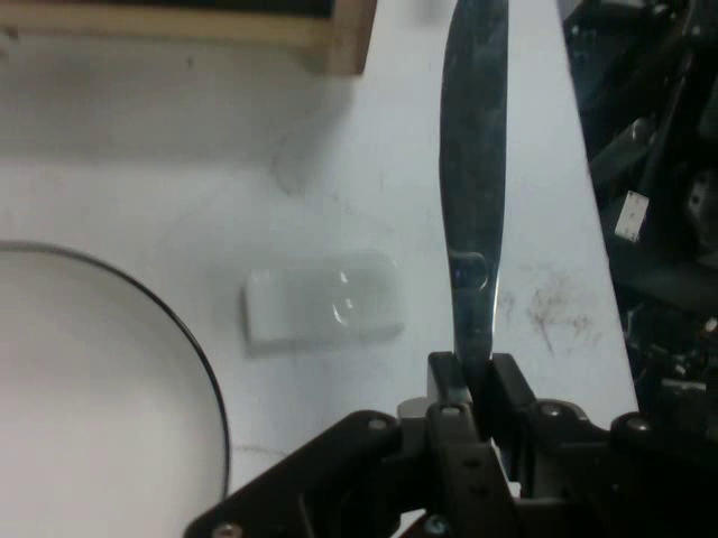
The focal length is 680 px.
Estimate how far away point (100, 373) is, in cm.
30.2
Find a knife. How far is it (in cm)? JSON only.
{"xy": [472, 151], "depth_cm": 17.4}
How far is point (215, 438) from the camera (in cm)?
30.0
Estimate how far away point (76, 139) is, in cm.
32.1
